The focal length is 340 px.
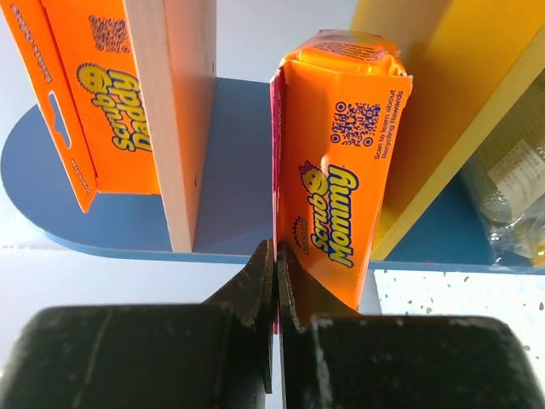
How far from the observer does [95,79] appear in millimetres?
142

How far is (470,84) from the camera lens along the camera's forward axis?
139mm

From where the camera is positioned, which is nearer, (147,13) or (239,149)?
(147,13)

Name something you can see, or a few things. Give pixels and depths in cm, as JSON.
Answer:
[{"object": "pink board", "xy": [180, 112], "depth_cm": 13.6}, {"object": "yellow board", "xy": [443, 95], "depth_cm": 15.7}]

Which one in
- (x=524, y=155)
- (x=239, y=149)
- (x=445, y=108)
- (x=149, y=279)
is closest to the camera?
(x=445, y=108)

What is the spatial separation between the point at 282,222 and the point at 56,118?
0.11 metres

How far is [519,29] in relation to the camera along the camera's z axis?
11.7 centimetres

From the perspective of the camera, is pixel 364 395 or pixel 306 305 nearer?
pixel 364 395

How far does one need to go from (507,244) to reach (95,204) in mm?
271

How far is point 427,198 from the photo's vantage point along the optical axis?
177mm

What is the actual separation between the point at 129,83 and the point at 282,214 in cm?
8.8

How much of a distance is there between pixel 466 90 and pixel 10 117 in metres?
0.60

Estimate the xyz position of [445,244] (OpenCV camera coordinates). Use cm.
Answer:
(12.4, 2.6, 24.8)

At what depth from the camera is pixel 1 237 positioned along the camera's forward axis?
2.393 feet

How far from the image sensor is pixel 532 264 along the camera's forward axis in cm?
24.8

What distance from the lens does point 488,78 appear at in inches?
5.09

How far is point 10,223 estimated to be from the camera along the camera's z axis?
2.270ft

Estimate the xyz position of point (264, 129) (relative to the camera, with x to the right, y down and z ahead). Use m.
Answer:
(-0.013, -0.070, 0.293)
